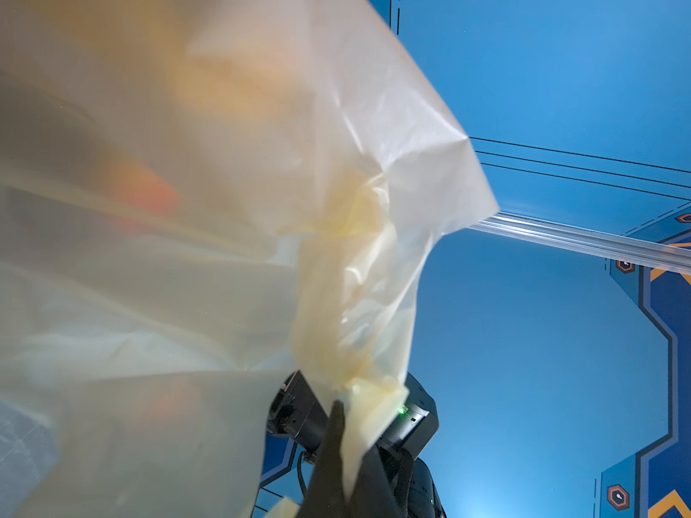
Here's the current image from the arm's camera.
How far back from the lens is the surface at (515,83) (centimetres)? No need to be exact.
44 cm
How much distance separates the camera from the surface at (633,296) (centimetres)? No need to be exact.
72 cm
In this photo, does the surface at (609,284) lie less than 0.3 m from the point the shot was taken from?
no
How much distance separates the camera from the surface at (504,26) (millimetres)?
367 mm
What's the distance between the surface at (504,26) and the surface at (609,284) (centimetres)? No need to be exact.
69 cm
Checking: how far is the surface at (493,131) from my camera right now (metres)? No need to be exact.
0.53 m
